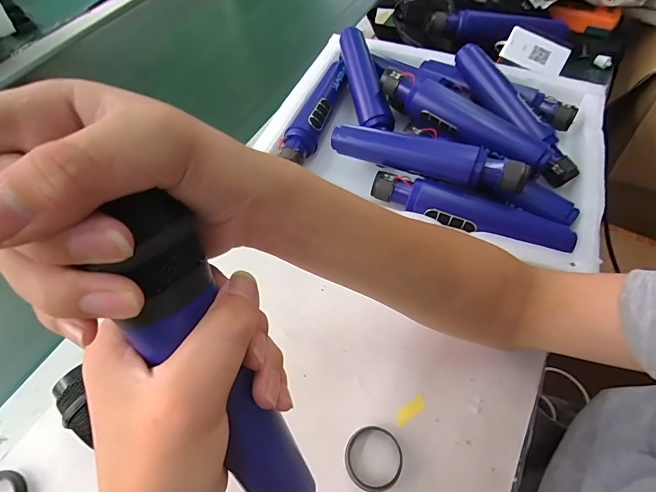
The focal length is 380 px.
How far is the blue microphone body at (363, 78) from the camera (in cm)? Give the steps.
Edges: (347, 27), (383, 130)
Actual size: about 13.0 cm
Size in the image = sqrt((383 - 347)^2 + (130 - 27)^2) = 109 px
Depth = focal length * actual size / size in the image = 380 * 13.0 / 109 = 45.3 cm
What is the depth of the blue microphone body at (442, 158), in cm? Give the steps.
Edges: (331, 138), (527, 178)
Actual size: about 19.8 cm
Size in the image = sqrt((527 - 331)^2 + (178 - 138)^2) = 200 px
Depth = focal length * actual size / size in the image = 380 * 19.8 / 200 = 37.6 cm
